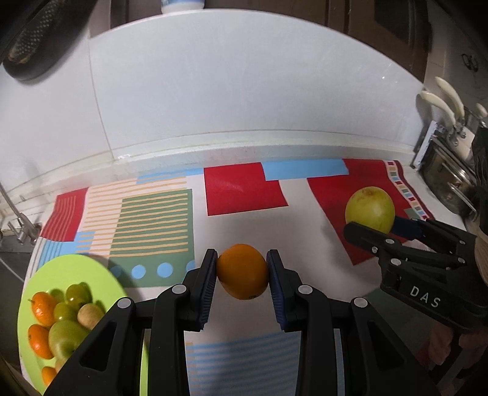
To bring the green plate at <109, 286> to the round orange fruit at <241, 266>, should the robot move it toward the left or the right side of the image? right
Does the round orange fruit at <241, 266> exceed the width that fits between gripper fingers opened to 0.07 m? no
